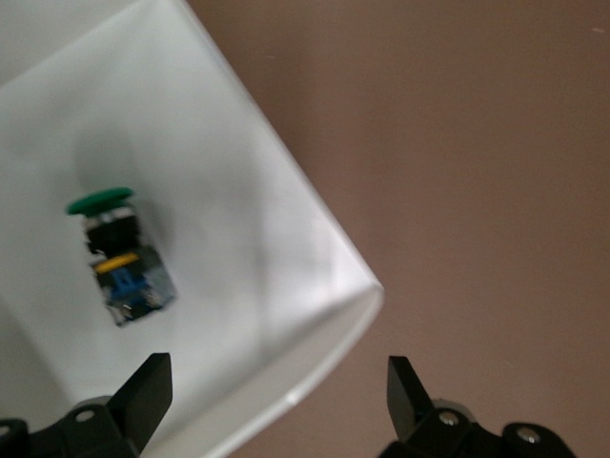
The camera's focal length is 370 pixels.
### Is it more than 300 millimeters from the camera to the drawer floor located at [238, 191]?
no

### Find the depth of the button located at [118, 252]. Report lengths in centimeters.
21.9

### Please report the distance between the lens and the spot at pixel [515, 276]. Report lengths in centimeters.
34.9

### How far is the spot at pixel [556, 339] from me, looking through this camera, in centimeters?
35.7

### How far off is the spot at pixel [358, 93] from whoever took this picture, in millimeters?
327

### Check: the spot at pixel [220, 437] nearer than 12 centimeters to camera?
no

